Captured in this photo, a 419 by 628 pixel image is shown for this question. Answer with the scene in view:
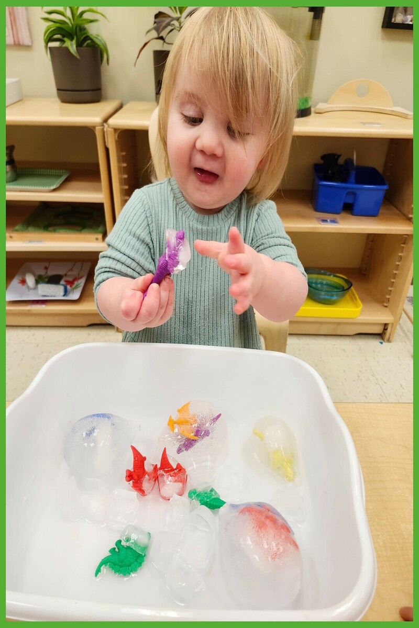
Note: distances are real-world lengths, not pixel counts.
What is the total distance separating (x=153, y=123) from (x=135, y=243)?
418mm

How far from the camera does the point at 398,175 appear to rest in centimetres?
157

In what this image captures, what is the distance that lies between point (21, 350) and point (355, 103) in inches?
60.6

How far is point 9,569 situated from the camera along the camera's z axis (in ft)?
1.34

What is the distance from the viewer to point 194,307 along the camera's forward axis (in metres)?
0.73

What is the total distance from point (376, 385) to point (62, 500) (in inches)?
47.3

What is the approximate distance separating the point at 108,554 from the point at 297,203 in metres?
1.40

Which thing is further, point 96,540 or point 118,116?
point 118,116

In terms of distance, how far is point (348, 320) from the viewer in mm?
1591

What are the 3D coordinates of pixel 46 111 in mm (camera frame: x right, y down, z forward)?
(-528, -657, 1308)

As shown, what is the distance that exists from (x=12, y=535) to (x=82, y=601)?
168 mm

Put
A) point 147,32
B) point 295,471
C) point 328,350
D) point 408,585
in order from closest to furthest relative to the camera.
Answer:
point 408,585 < point 295,471 < point 147,32 < point 328,350

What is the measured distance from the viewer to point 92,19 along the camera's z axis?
1364mm

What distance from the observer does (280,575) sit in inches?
15.2

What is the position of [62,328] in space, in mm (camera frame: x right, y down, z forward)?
(-600, 59, 1646)

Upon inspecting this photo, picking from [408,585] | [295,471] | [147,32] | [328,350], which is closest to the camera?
[408,585]

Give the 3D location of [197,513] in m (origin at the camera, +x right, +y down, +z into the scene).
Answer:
(-0.01, 0.23, 0.47)

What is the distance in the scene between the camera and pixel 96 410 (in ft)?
1.96

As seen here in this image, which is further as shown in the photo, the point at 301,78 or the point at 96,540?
the point at 301,78

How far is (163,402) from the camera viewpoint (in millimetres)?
606

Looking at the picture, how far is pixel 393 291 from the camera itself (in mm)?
1589

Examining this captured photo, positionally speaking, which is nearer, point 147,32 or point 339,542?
point 339,542

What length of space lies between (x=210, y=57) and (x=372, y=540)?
60 centimetres
